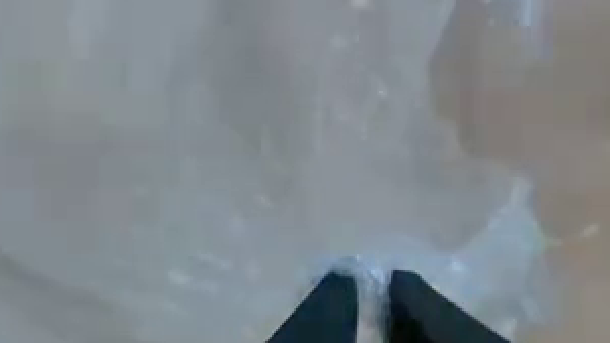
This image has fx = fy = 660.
(1) Distance of pixel (209, 179) from the lens in cm? Reply in plain English.
Solution: 21.4 centimeters or so.
(2) What's the z-distance of pixel (454, 339) from the camera in cm? Reply in plain English.
Solution: Its depth is about 7.8 centimeters.
(3) From the camera, how far is pixel (582, 339) in cm? Reply in plain English.
Solution: I'd estimate 20.6 centimeters.
(4) Pixel (418, 141) is how far from the camera in cm? Reply in plain English.
Solution: About 21.7 centimeters.
(5) How far back from the lens is pixel (311, 246) in cm? Reply in plain English.
Solution: Pixel (311, 246) sits about 21.1 centimeters away.
(6) Distance of pixel (278, 128) from the lens in cm? Reply in plain English.
Solution: Approximately 21.8 centimeters.
(7) What's the z-distance of pixel (398, 134) from the camera in cm? Reply in plain English.
Solution: Maybe 21.8 centimeters.
